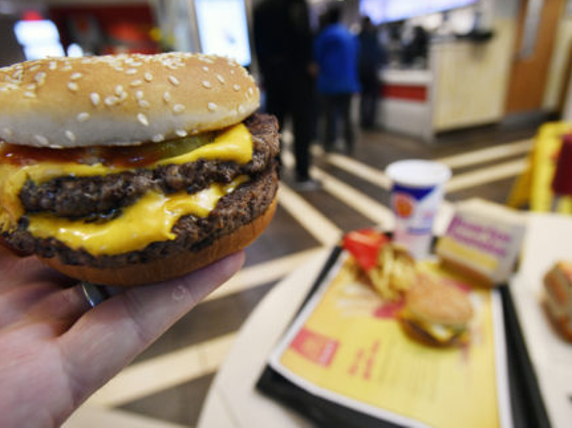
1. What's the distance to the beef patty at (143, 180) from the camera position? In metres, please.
0.136 meters
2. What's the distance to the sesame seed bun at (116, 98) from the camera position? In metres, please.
0.127 meters
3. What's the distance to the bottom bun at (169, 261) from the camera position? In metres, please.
0.143 meters
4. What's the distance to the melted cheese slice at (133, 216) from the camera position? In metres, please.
0.134 meters
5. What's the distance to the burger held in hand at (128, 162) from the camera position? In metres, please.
0.139 meters
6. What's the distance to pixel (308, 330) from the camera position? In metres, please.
0.164 meters
